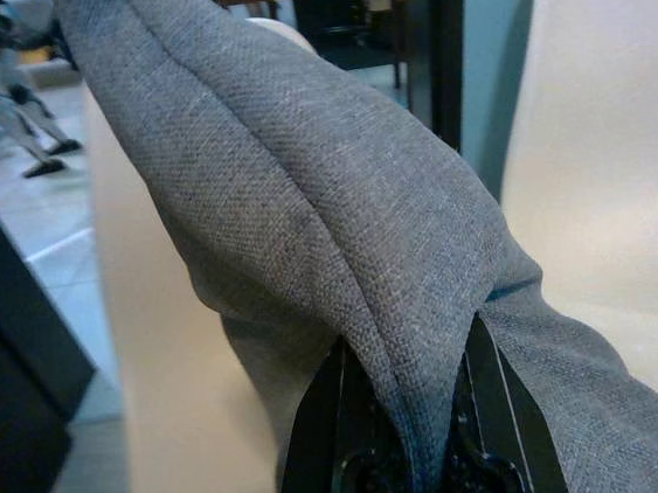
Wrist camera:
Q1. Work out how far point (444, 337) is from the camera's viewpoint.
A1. 7.0 cm

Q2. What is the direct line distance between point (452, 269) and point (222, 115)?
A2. 5.0 cm

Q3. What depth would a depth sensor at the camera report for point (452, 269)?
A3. 7.7 cm

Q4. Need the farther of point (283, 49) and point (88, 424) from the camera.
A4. point (88, 424)

